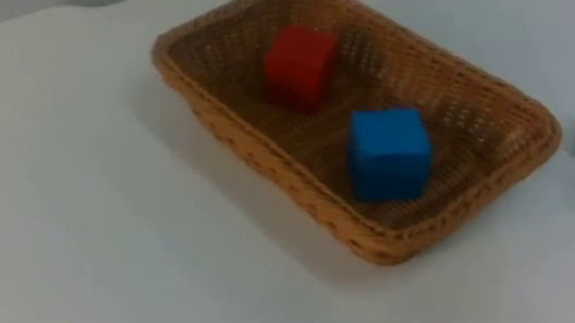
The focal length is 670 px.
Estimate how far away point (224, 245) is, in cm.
50.8
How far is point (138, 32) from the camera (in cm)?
69.5
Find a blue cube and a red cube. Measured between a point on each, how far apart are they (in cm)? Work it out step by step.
Blue cube: at (390, 152), depth ≈ 48.1 cm
Red cube: at (300, 58), depth ≈ 55.4 cm
Gap across the image ≈ 10.4 cm
Depth gap = 55.4 - 48.1 = 7.3 cm
Straight-line distance = √(gap across the image² + depth gap²) = √(10.4² + 7.3²) = 12.7 cm
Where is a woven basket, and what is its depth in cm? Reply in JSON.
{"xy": [491, 134], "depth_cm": 53.2}
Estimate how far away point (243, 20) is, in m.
0.606
